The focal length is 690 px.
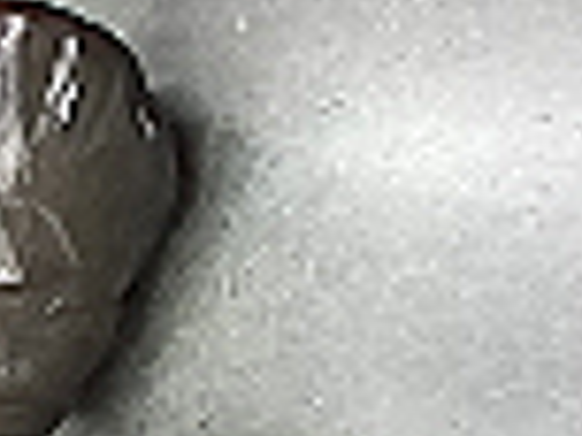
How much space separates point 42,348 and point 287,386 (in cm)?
18.7

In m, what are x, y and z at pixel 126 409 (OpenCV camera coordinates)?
(-0.144, 0.168, 0.586)

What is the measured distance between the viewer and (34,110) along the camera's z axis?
1.521ft

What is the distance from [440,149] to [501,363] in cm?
15.3

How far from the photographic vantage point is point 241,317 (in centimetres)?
55.1

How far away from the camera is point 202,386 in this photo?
0.555 meters

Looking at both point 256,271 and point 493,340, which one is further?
point 256,271

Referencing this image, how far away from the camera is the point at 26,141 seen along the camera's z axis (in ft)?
1.518

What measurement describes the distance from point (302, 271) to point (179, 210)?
0.437 feet

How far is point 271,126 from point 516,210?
20.4 centimetres

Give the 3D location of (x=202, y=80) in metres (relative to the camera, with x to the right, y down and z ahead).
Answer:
(-0.079, -0.122, 0.616)

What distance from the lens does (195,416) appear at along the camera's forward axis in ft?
1.812

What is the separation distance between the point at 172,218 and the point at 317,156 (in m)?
0.144

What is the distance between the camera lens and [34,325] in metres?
0.490

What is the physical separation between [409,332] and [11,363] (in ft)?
0.948

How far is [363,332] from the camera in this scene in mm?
503

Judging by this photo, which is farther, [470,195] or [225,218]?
[225,218]

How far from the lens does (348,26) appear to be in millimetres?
558

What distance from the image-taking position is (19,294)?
479 mm

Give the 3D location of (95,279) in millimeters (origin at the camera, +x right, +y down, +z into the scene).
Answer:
(-147, 46, 508)

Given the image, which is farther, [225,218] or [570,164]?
[225,218]
